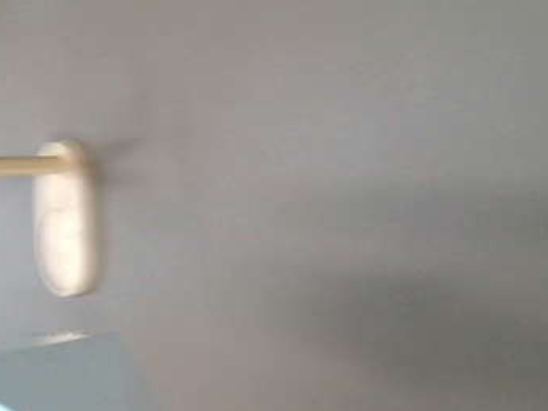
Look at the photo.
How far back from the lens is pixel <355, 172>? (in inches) 19.9 in
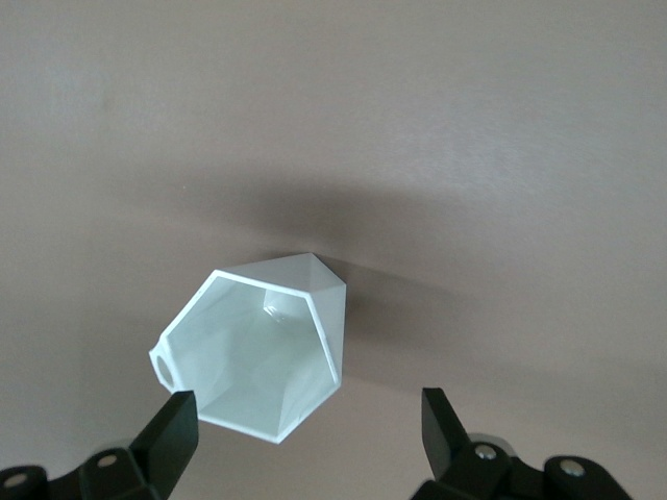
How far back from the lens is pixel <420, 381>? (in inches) 10.6 in
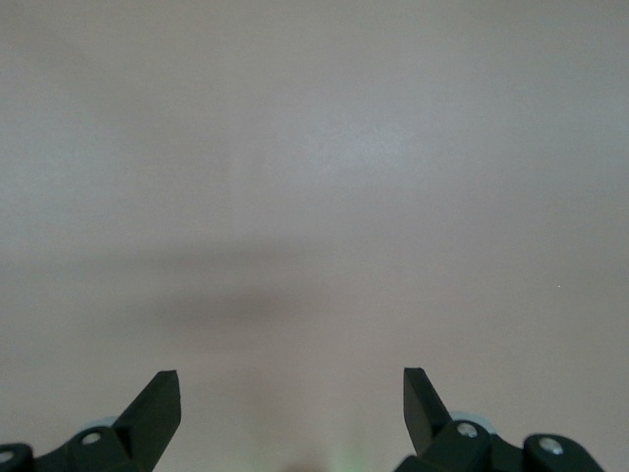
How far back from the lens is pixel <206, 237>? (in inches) 25.6 in
